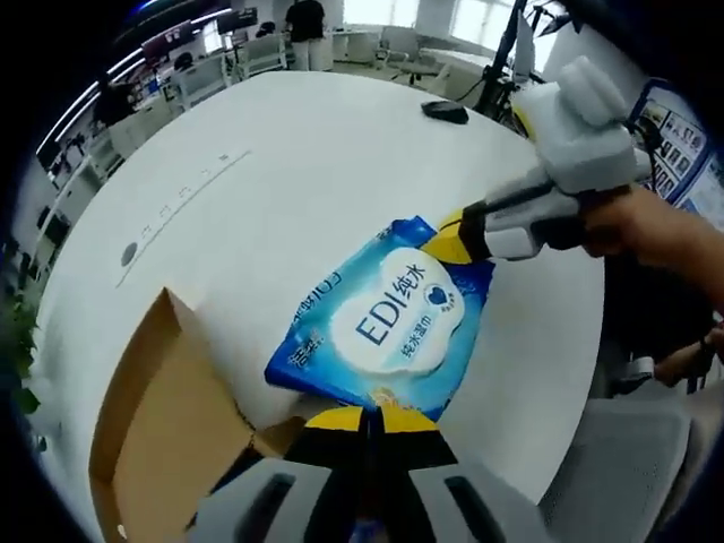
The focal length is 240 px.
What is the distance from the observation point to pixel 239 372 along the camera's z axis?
16.9cm

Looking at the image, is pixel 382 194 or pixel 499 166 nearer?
pixel 382 194

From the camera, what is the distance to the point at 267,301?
19.5 centimetres

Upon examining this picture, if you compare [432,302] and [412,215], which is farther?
[412,215]

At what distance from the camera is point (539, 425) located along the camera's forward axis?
0.531 ft

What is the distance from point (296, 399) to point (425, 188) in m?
0.262

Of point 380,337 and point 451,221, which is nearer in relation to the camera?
point 380,337

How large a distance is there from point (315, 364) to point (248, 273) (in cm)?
13.4

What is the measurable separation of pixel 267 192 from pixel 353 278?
18.2 centimetres

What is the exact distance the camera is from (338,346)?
13.0 cm

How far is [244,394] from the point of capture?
0.163 meters

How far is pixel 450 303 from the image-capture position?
16.4cm

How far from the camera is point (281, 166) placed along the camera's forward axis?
0.875 ft

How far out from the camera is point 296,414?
0.528 feet

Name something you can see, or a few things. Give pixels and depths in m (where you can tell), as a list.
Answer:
- white strip (187,204): 0.239 m
- brown cardboard shoe box (170,424)
- black mouse (445,111): 0.341 m
- round white table (307,170): 0.264 m

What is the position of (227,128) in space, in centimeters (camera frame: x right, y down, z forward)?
(-29.5, -33.9, 32.5)

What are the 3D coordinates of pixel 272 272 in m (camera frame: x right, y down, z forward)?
(-0.094, -0.022, 0.206)

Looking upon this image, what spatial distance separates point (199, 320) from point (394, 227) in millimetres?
200
